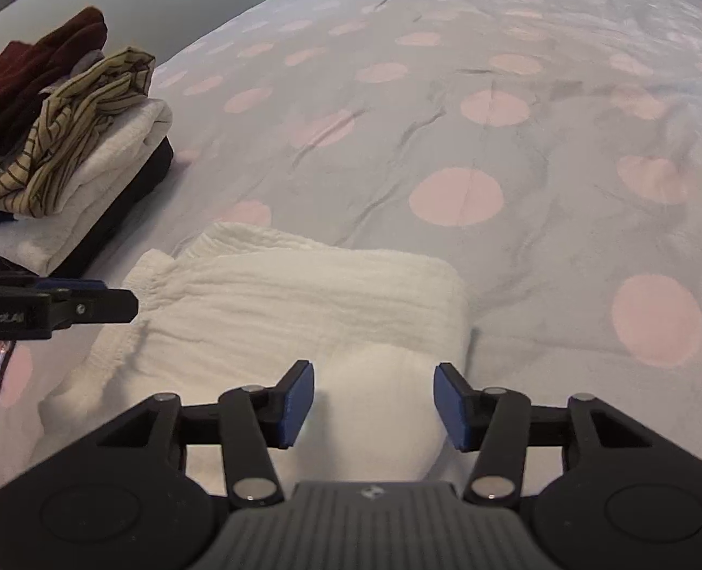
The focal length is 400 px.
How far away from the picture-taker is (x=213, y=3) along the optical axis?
5.803 ft

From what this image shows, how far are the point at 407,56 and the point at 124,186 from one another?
1.349ft

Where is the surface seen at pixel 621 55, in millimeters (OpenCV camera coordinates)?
(398, -342, 432)

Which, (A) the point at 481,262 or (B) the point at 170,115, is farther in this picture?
(B) the point at 170,115

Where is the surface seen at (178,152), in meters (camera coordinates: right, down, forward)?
(-0.221, -0.166, 0.466)

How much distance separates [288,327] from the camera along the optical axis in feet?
0.60

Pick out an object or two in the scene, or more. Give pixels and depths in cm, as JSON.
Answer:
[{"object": "polka-dot bed cover", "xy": [491, 127], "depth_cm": 35.8}, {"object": "folded white garment", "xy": [296, 289], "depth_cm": 19.9}]

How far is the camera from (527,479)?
0.17 metres

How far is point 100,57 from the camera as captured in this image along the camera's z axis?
32.4cm

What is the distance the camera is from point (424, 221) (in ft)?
0.98

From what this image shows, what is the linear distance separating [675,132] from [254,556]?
18.99 inches

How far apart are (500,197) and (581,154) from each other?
10.4 cm

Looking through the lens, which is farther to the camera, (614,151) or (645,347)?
(614,151)

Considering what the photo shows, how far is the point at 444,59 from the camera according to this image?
1.582 ft

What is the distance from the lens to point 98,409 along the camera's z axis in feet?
0.61

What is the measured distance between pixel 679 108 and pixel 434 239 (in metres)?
0.38

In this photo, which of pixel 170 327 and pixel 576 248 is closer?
pixel 170 327

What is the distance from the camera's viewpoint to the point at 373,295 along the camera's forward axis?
0.18m
